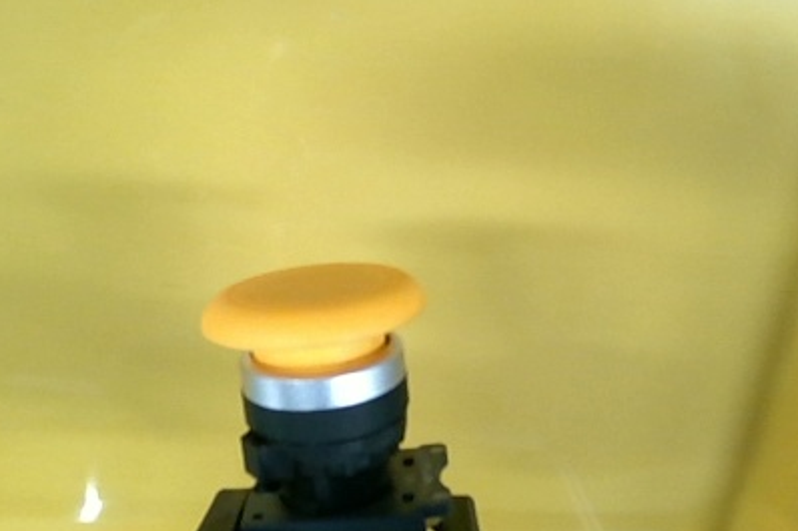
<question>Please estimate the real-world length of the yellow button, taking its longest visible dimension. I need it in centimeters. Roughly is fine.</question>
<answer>The maximum extent of the yellow button is roughly 4 centimeters.</answer>
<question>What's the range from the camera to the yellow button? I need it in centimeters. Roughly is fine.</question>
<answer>The range from the camera to the yellow button is 13 centimeters.</answer>
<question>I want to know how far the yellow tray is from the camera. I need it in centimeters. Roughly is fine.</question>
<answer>The distance between the camera and the yellow tray comes out to 21 centimeters.</answer>
